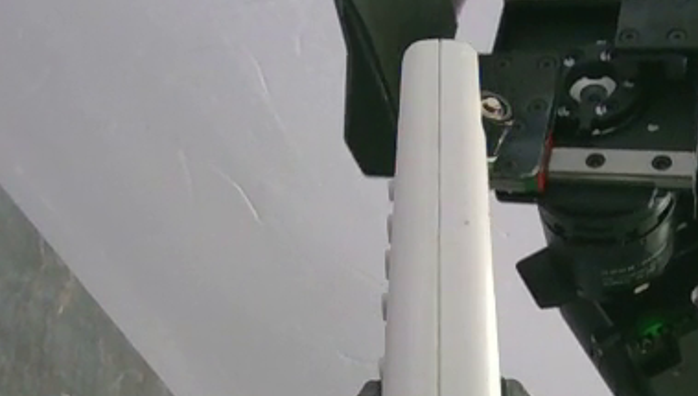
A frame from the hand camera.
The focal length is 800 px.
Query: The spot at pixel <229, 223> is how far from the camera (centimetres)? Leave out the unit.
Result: 80.4
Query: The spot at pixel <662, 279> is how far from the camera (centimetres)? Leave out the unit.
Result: 33.4
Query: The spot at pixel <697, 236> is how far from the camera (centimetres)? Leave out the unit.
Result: 33.4
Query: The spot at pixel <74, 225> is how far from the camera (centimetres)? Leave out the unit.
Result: 79.6
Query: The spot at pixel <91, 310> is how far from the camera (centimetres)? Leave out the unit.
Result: 76.3
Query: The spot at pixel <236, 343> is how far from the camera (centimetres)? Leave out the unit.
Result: 83.0
